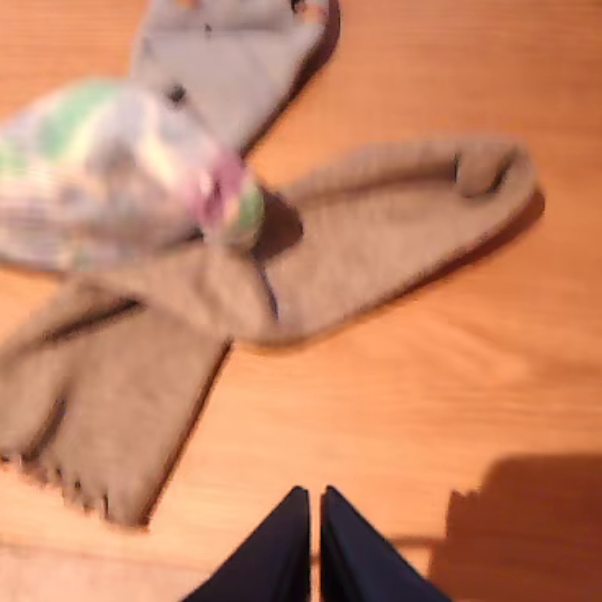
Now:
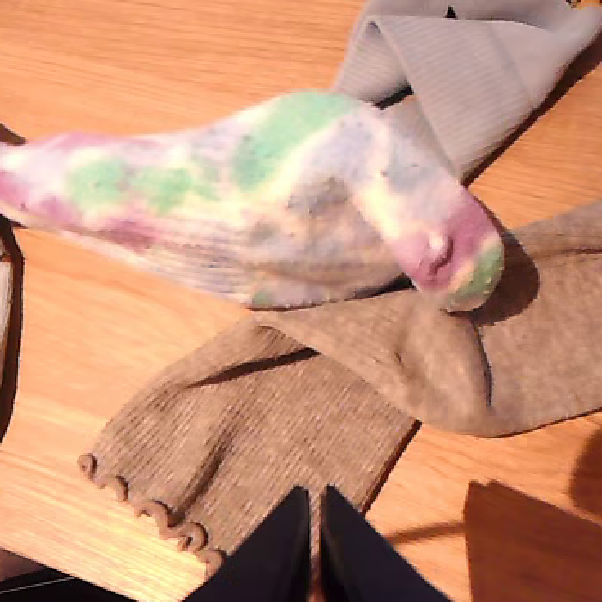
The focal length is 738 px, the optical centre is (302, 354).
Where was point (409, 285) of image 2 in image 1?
[198, 233]
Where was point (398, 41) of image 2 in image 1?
[167, 52]
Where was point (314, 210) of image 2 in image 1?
[109, 170]
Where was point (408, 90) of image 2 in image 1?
[182, 91]
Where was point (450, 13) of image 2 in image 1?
[207, 29]
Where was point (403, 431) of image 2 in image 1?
[215, 357]
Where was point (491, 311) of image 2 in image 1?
[269, 248]
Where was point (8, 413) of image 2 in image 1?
out of view
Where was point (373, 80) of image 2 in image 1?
[153, 85]
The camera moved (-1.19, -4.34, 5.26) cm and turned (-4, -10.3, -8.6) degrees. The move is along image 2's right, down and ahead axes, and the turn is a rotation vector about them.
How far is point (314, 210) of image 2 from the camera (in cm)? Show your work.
Match in image 1: (109, 170)
Lens distortion: small
With the camera's turn undone = (109, 170) rotated by (4, 10.3, 8.6) degrees = (276, 103)
Shift in y = 103 - 210 = -107 px
Pixels from centre = 103 - 354 = -251 px
Depth = (focal length * move down - pixels from centre * move ahead) / shift = (738 * (-4.34) - (-251) * 5.26) / (-107) = (-3202.92 - (-1320.26)) / (-107) = -1882.66 / (-107) = 17.6 cm
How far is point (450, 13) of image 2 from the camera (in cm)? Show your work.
Match in image 1: (207, 29)
Lens distortion: small
With the camera's turn undone = (207, 29) rotated by (4, 10.3, 8.6) degrees = (394, -35)
Shift in x = 394 - 450 = -56 px
Pixels from centre = 394 - 302 = 92 px
Depth = (focal length * move right - pixels from centre * move ahead) / shift = (738 * (-1.19) - 92 * 5.26) / (-56) = (-878.22 - 483.92) / (-56) = -1362.14 / (-56) = 24.3 cm
